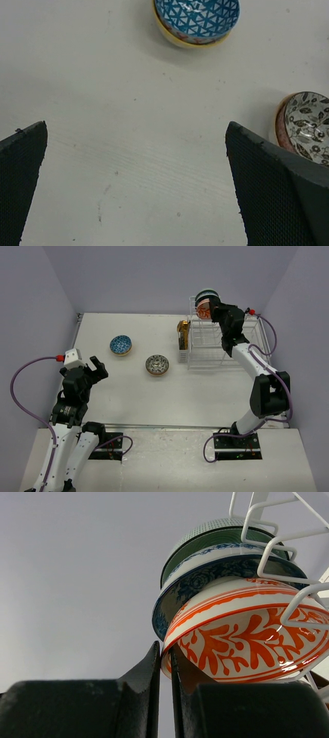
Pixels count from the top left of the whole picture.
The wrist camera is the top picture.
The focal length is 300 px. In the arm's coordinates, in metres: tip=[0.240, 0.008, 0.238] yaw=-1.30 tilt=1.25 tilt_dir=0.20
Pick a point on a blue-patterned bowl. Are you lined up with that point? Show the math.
Blue-patterned bowl: pixel (196, 7)
Where the gripper would land if lowered vertically: (98, 186)
Offset right in the picture ≈ 0.127 m
Offset up in the picture ≈ 0.260 m
Picture right, in the arm's axes = (cos(yaw), sin(yaw)) = (cos(-1.30), sin(-1.30)) = (0.267, -0.964)
Picture up, in the arm's axes = (-sin(yaw), cos(yaw)) = (0.964, 0.267)
Move = offset right × picture right + offset up × picture up = 0.127 × (0.267, -0.964) + 0.260 × (0.964, 0.267) = (0.285, -0.053) m
New position = tip + move = (0.240, 0.008) + (0.285, -0.053) = (0.525, -0.045) m
Length of the move = √(0.285² + (-0.053)²) = 0.290 m
Lined up (within 0.02 m)? 0.290 ≥ 0.02, so no
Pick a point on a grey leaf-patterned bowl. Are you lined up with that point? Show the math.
Grey leaf-patterned bowl: pixel (320, 132)
Where the gripper would land if lowered vertically: (98, 186)
Offset right in the picture ≈ 0.310 m
Offset up in the picture ≈ 0.077 m
Picture right, in the arm's axes = (cos(yaw), sin(yaw)) = (cos(-1.30), sin(-1.30)) = (0.267, -0.964)
Picture up, in the arm's axes = (-sin(yaw), cos(yaw)) = (0.964, 0.267)
Move = offset right × picture right + offset up × picture up = 0.310 × (0.267, -0.964) + 0.077 × (0.964, 0.267) = (0.157, -0.278) m
New position = tip + move = (0.240, 0.008) + (0.157, -0.278) = (0.397, -0.270) m
Length of the move = √(0.157² + (-0.278)²) = 0.319 m
Lined up (within 0.02 m)? 0.319 ≥ 0.02, so no
